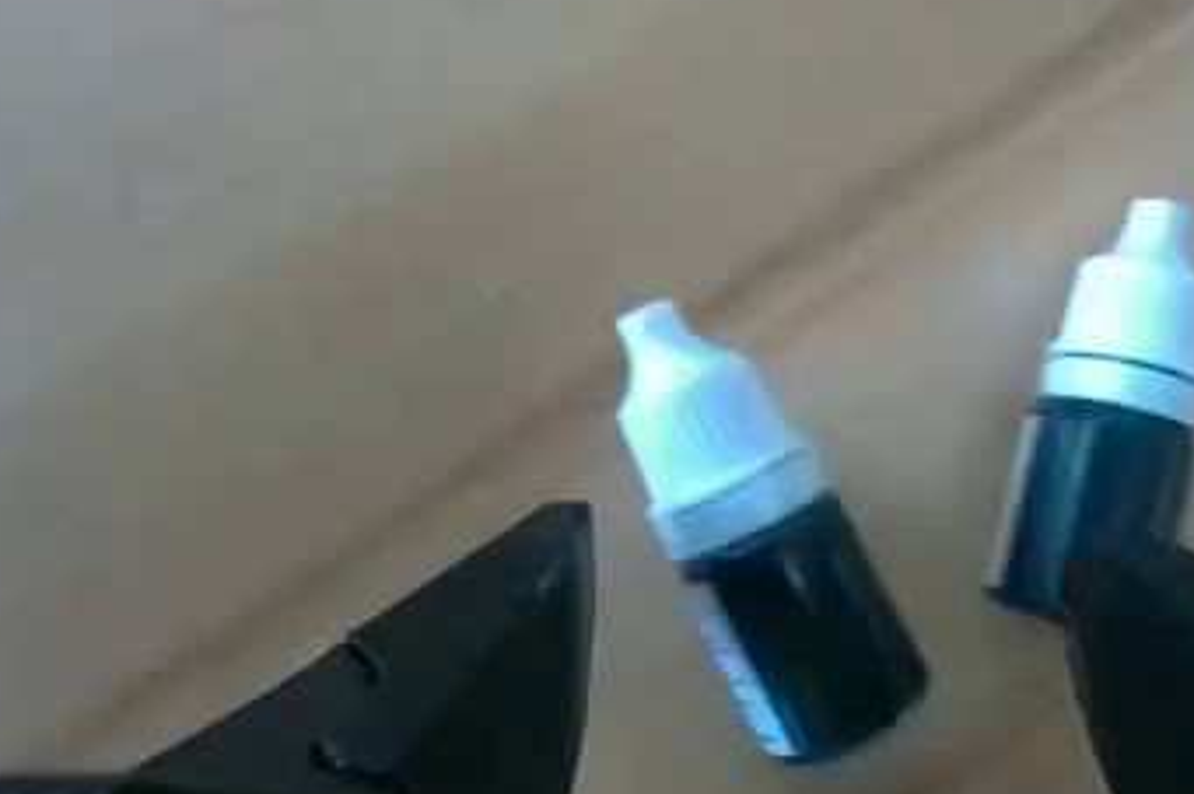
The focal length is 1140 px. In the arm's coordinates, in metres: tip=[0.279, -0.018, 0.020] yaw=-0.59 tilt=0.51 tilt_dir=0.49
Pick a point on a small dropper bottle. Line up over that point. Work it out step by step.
Small dropper bottle: at (803, 627)
Going straight down, the gripper lands at: (830, 555)
Gap right in the image: about -0.002 m
Gap up in the image: about -0.007 m
Image right, in the arm's axes = (cos(yaw), sin(yaw)) = (cos(-0.59), sin(-0.59)) = (0.831, -0.556)
Image up, in the arm's axes = (-sin(yaw), cos(yaw)) = (0.556, 0.831)
Move = gap right * image right + gap up * image up = -0.002 * (0.831, -0.556) + (-0.007) * (0.556, 0.831) = (-0.006, -0.005) m
Goal = tip + move = (0.279, -0.018) + (-0.006, -0.005) = (0.273, -0.023) m
Distance to move = sqrt((-0.006)^2 + (-0.005)^2) = 0.008 m
Lined up before moving (within 0.02 m)? 0.008 < 0.02, so yes
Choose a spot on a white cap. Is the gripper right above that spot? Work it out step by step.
White cap: at (1129, 355)
Going straight down, the gripper lands at: (830, 555)
Gap right in the image: about 0.033 m
Gap up in the image: about 0.019 m
Image right, in the arm's axes = (cos(yaw), sin(yaw)) = (cos(-0.59), sin(-0.59)) = (0.831, -0.556)
Image up, in the arm's axes = (-sin(yaw), cos(yaw)) = (0.556, 0.831)
Move = gap right * image right + gap up * image up = 0.033 * (0.831, -0.556) + 0.019 * (0.556, 0.831) = (0.038, -0.003) m
Goal = tip + move = (0.279, -0.018) + (0.038, -0.003) = (0.317, -0.021) m
Distance to move = sqrt(0.038^2 + (-0.003)^2) = 0.038 m
Lined up (within 0.02 m)? 0.038 >= 0.02, so no
